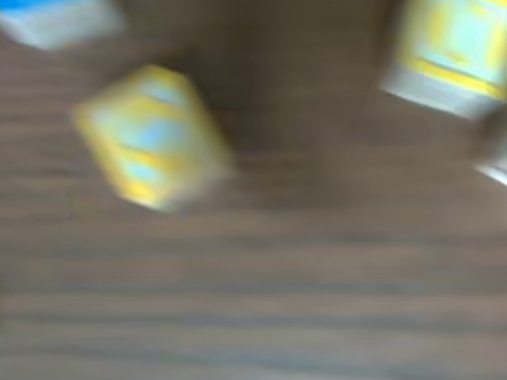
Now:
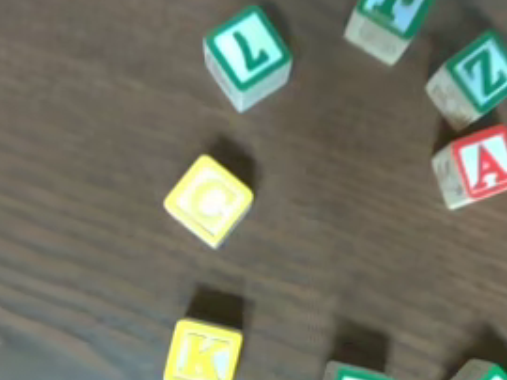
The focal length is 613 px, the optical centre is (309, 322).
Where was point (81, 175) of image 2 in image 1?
out of view
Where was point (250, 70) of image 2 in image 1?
out of view
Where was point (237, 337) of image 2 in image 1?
out of view
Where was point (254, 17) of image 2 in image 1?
out of view
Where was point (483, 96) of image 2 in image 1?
out of view
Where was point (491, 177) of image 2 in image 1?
out of view
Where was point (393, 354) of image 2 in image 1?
out of view
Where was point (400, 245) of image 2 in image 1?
out of view
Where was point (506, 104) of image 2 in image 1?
out of view
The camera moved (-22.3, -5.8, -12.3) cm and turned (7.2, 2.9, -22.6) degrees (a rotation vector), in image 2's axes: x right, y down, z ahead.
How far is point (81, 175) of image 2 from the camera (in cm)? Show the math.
Same point in image 1: out of view, so can't triangulate
Depth by eye: about 29.6 cm
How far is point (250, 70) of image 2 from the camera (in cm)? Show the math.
Same point in image 1: out of view, so can't triangulate
Depth by eye: about 27.2 cm
